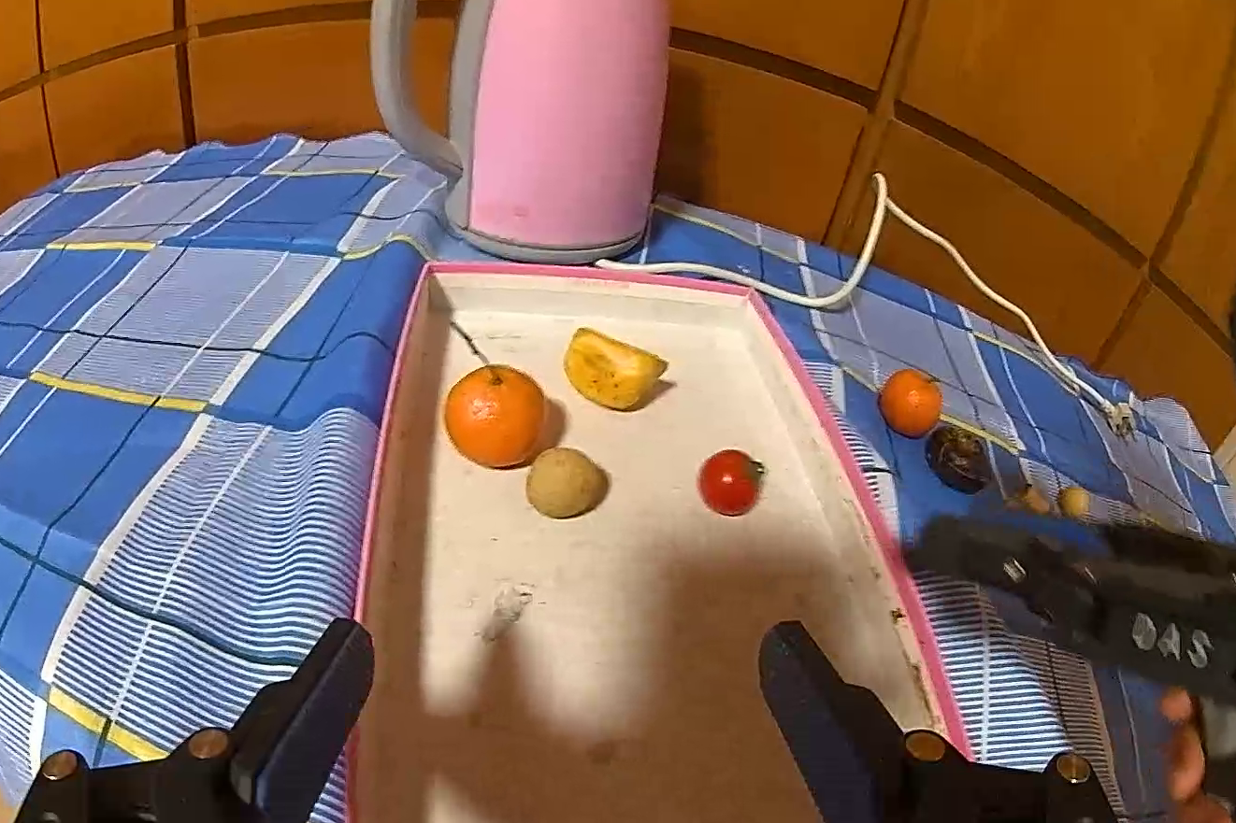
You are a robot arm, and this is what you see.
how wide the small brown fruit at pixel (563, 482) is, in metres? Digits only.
0.027
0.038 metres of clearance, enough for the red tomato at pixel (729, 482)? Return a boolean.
True
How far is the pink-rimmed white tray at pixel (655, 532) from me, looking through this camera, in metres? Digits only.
0.220
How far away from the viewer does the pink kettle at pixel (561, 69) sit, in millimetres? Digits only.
264
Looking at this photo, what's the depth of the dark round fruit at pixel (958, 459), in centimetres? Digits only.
26.6
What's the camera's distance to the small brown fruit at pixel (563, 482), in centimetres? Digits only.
20.7
